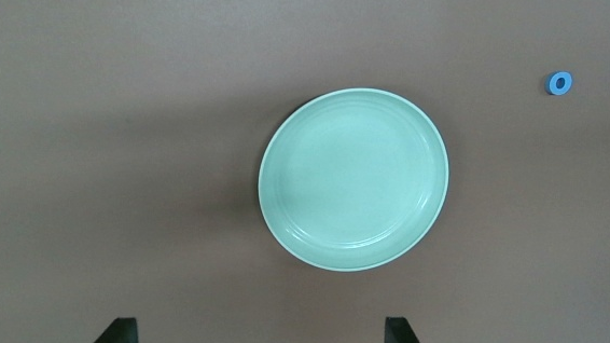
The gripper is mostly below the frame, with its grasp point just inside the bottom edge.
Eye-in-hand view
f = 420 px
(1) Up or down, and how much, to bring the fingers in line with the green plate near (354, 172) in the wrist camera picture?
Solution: 34 mm up
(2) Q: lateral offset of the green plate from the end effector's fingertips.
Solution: 79 mm to the right
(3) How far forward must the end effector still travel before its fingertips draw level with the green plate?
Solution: 283 mm
